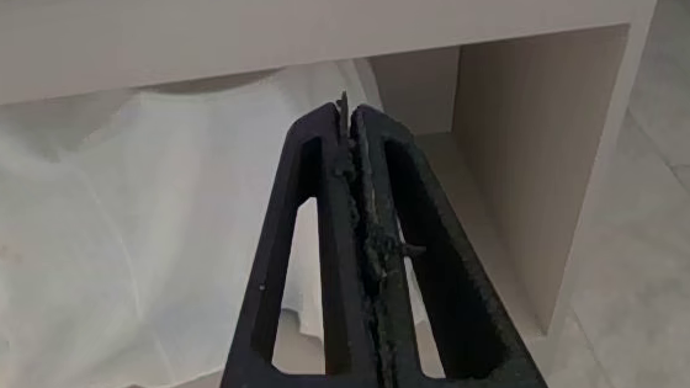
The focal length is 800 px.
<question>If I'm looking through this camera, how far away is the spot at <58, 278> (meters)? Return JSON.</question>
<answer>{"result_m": 0.750}</answer>
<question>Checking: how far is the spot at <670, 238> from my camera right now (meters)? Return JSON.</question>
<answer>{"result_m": 1.463}</answer>
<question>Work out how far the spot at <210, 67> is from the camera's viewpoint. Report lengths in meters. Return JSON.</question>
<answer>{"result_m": 0.543}</answer>
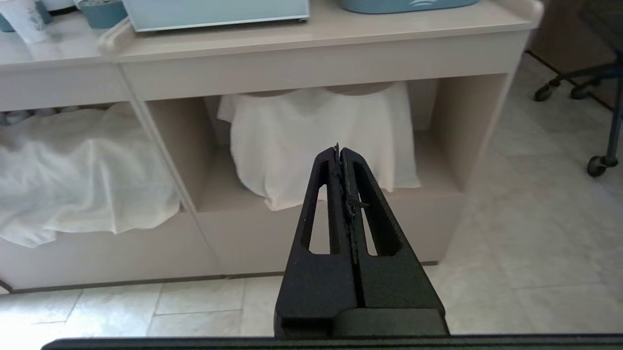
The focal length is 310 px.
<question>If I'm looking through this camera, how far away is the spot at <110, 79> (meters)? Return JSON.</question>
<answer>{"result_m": 0.660}</answer>
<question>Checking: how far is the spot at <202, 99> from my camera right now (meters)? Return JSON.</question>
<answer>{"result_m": 1.060}</answer>
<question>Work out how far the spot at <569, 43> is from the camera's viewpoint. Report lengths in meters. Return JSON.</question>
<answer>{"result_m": 2.040}</answer>
